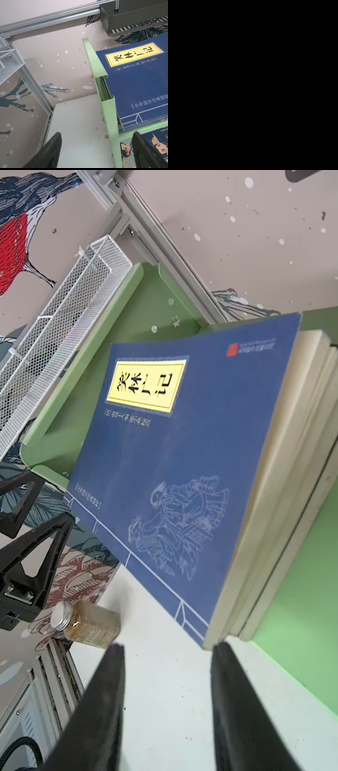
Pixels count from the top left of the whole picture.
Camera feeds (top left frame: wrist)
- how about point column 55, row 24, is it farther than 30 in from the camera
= no
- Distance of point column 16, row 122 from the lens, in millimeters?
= 430
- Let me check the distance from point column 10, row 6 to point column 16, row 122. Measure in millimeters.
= 419
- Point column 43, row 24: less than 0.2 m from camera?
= no
